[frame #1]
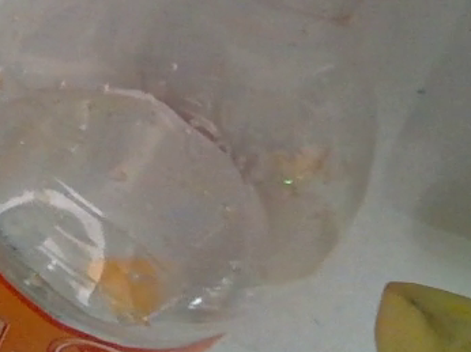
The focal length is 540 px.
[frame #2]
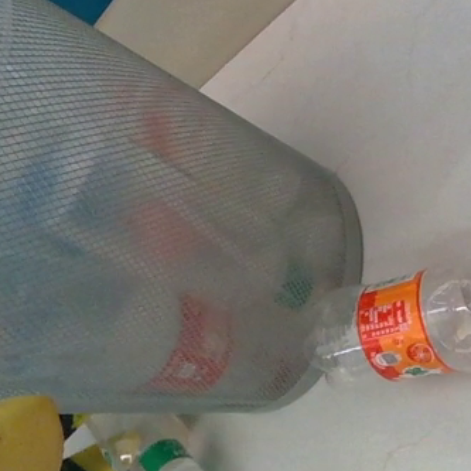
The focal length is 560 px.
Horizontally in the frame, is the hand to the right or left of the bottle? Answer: left
